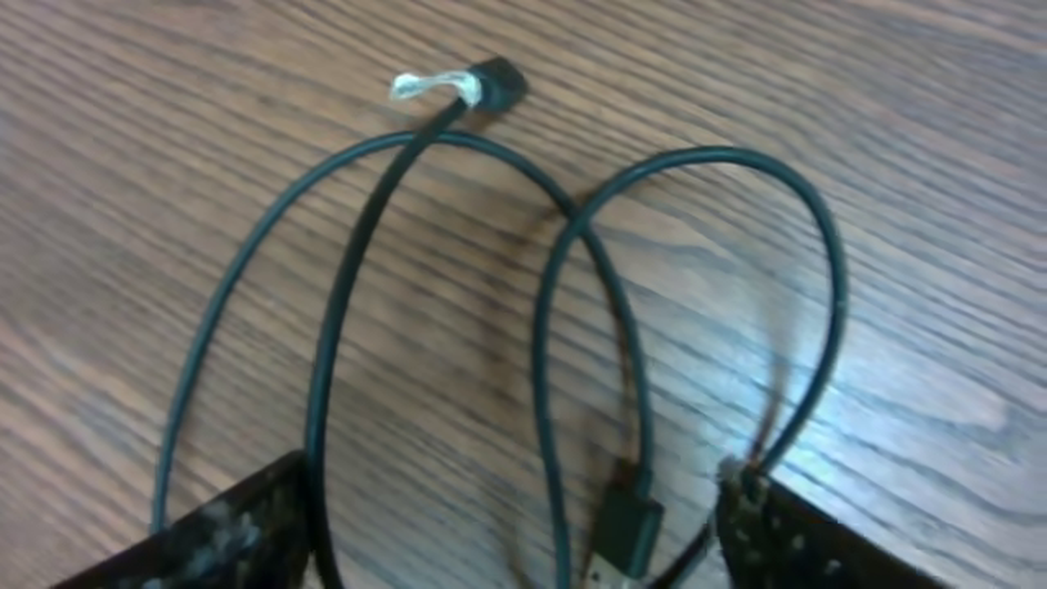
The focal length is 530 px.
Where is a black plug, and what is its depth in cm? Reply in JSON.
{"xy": [503, 82], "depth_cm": 15.3}
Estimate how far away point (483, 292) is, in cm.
15.3
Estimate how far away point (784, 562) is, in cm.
7.3
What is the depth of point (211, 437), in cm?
15.8
